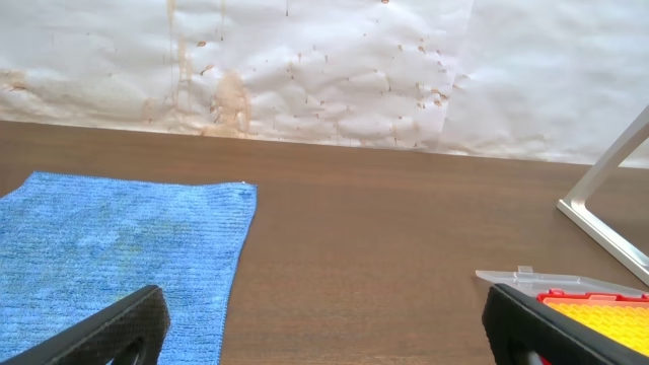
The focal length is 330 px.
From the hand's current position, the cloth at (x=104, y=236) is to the left.
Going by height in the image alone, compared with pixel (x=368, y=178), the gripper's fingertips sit lower.
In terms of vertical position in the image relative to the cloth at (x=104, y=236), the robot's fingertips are further down.
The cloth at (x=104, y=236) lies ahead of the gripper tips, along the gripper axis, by 20 cm.
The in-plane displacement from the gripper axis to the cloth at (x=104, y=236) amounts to 24 cm left and 13 cm down.
